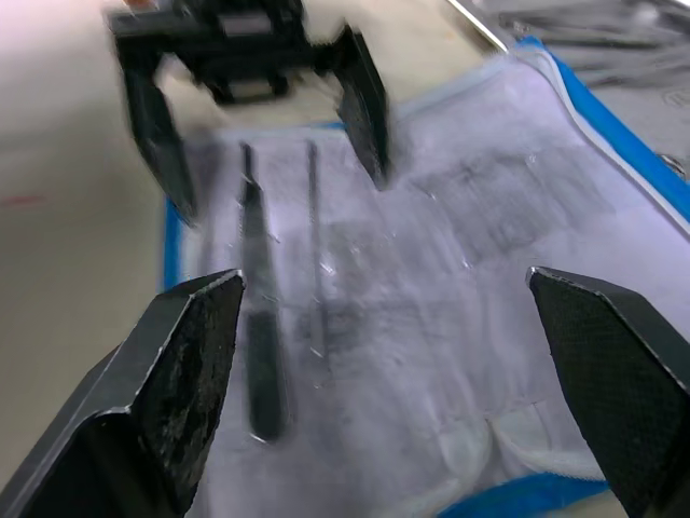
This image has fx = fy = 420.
The instruments at (x=260, y=325) is it farther from camera than the surface at (x=515, y=22)? Answer yes or no.
Answer:
No.
Which object lies further away from the lens, the surface at (x=568, y=118) or the surface at (x=594, y=46)?
Answer:
The surface at (x=594, y=46).
what depth is the surface at (x=657, y=192) at
Answer:
14.6 cm.
what's the real distance the surface at (x=657, y=192) to the instruments at (x=260, y=325)
Answer:
14.3 cm.
Is the surface at (x=511, y=78) more in the foreground than the surface at (x=271, y=413)? Answer yes or no.
Answer:
No.
